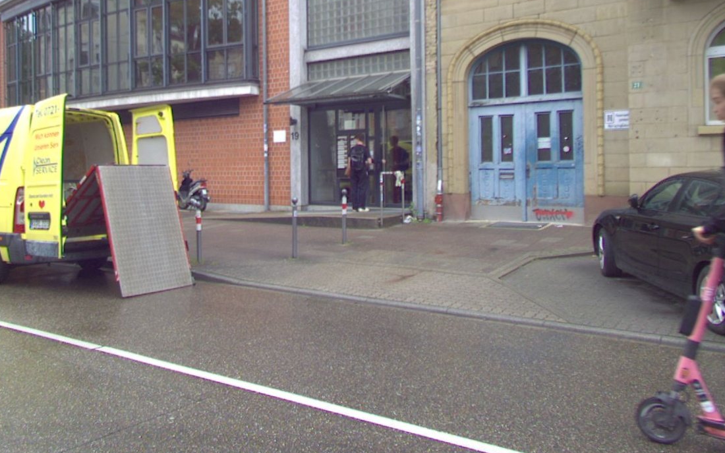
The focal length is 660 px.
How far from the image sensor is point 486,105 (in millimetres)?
14407

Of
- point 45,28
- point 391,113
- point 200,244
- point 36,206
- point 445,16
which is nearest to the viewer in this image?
point 36,206

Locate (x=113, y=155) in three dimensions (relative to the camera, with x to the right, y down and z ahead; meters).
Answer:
(-3.86, -1.05, 9.75)

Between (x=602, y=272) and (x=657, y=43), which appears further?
(x=657, y=43)

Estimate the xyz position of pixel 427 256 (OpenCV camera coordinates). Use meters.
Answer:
(0.97, 0.44, 10.65)

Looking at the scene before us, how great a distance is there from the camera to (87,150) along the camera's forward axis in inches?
395

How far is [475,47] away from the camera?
14117mm

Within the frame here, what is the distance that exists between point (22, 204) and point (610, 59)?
1059cm

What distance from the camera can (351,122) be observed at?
18.2m

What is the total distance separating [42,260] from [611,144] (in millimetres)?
10193

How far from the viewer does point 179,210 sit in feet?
29.1

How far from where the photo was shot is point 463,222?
14.5 metres

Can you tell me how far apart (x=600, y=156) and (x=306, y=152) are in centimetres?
688

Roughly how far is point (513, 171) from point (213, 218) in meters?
7.03

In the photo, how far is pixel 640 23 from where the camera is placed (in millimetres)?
12260

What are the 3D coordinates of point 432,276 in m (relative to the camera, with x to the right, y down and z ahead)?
(0.90, 0.63, 9.15)

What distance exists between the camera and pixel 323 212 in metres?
15.9

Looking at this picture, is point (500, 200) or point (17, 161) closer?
point (17, 161)

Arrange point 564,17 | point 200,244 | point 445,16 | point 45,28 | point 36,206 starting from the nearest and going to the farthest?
point 36,206
point 200,244
point 564,17
point 445,16
point 45,28

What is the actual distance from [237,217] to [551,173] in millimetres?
7301

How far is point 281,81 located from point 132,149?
7.76 m

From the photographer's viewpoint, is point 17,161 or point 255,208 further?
point 255,208

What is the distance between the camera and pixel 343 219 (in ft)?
45.2
